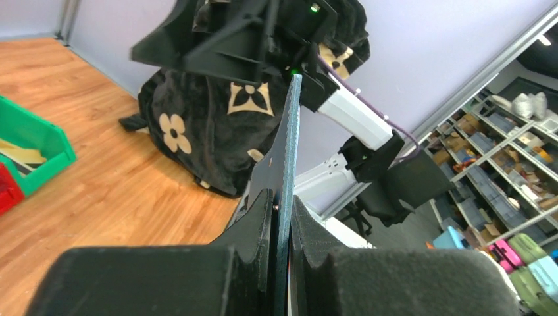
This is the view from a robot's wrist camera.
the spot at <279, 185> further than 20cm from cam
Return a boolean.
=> False
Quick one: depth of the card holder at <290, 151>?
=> 11.4cm.
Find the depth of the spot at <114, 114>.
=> 74.2cm.
